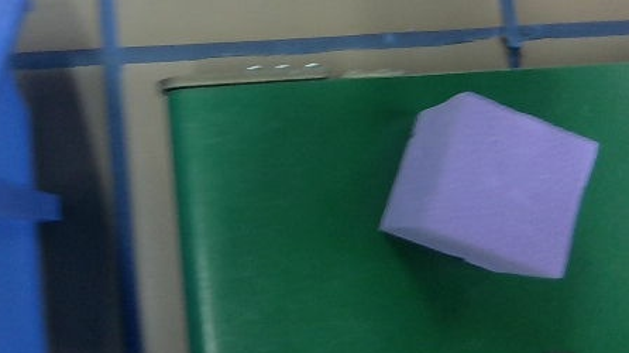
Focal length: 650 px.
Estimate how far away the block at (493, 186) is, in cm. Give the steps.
True size ~ 8.1 cm
Endpoints: (403, 153), (576, 216)
Size in the image = sqrt((576 - 403)**2 + (216 - 153)**2) = 184 px
Depth = focal length * true size / size in the image = 650 * 8.1 / 184 = 28.6 cm
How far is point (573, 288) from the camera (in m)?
0.32
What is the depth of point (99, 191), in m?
0.37
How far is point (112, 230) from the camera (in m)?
0.37
